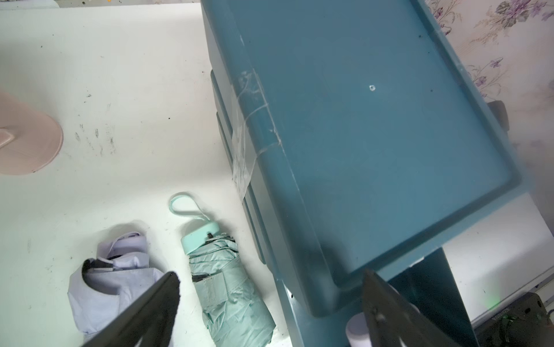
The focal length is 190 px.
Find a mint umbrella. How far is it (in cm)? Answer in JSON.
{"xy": [228, 282], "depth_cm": 24.5}
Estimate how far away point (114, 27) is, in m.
0.355
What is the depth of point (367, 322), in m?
0.091
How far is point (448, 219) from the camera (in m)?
0.123
